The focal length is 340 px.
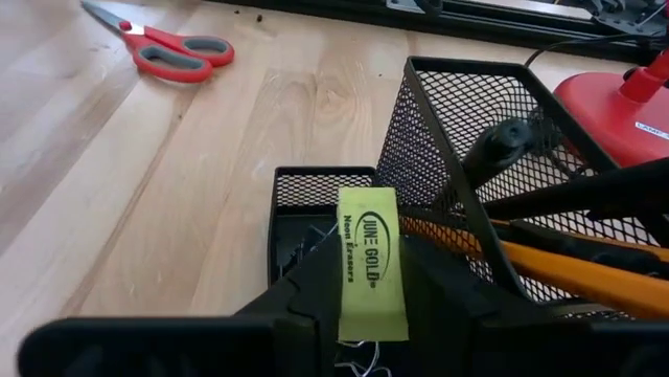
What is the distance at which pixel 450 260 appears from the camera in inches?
3.25

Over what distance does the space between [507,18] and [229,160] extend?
0.35 m

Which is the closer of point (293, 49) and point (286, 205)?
point (286, 205)

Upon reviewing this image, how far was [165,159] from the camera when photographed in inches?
7.69

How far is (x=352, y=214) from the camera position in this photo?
0.11m

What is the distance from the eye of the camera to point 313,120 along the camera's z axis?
9.12 inches

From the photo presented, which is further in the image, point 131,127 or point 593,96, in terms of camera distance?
point 593,96

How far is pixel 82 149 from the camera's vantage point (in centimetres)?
19.3

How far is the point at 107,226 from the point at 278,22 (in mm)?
234

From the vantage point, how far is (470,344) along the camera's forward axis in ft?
0.19

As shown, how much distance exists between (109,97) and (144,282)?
0.460 feet

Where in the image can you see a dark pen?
(502, 147)

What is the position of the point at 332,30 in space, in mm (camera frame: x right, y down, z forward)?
(-3, -147, 313)

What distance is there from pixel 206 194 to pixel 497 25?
329 millimetres

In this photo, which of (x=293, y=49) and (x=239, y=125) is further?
(x=293, y=49)

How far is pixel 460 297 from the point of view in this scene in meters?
0.06

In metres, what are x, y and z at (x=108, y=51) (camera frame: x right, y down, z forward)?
(-0.172, -0.104, 0.254)

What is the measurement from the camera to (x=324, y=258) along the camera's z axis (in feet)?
0.28

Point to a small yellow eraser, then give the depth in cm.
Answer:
[372, 251], 10.0 cm
